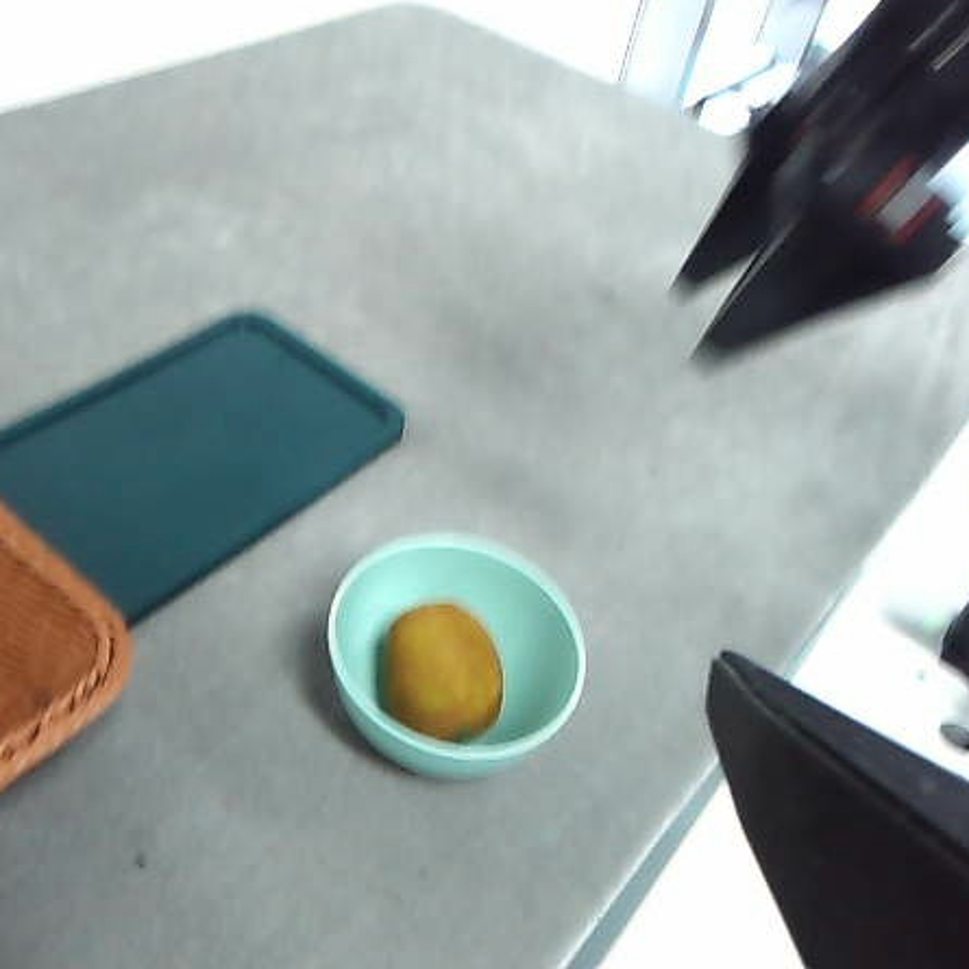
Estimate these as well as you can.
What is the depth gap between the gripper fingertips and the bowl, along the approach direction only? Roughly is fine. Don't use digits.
thirty-one centimetres
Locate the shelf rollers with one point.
not in view
